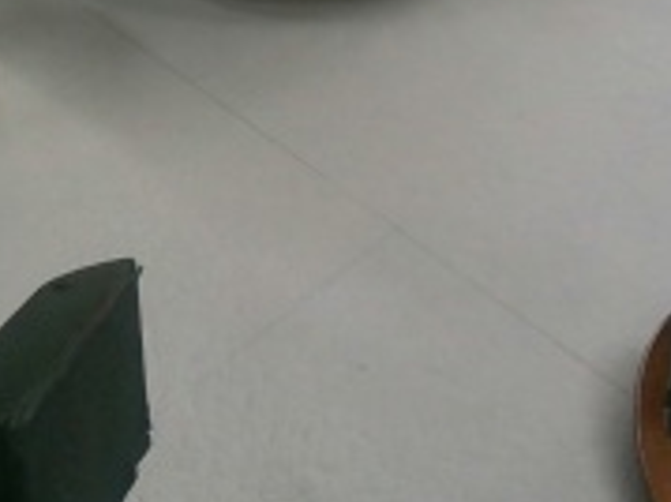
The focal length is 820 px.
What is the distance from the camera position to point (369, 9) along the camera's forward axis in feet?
0.91

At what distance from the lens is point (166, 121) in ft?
0.79

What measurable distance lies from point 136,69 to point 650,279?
16.3 centimetres

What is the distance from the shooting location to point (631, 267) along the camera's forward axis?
0.21 m

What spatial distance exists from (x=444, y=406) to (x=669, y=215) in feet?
0.29

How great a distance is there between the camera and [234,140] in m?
0.23

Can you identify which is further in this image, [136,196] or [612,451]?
[136,196]

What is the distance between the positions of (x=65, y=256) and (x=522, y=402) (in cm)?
11.7

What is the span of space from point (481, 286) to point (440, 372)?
28 mm

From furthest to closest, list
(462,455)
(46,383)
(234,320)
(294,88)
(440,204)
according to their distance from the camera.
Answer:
(294,88) → (440,204) → (234,320) → (462,455) → (46,383)

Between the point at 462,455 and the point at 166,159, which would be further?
the point at 166,159

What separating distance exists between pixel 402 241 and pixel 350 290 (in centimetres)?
2.1

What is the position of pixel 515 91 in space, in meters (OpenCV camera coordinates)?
(0.055, -0.049, 0.251)

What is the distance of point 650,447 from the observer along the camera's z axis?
0.530 ft

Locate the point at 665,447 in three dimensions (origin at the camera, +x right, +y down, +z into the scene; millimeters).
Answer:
(66, 39, 161)

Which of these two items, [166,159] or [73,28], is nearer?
[166,159]

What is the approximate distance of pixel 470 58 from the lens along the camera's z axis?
26.2 cm

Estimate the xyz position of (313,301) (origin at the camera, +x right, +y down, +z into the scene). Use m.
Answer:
(-0.005, 0.012, 0.198)

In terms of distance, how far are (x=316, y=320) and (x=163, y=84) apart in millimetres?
101

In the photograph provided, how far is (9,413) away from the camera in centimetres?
6.6

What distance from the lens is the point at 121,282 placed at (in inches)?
3.53

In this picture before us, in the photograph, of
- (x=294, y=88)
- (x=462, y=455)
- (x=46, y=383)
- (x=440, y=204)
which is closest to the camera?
(x=46, y=383)

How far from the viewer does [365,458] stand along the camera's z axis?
6.73 inches
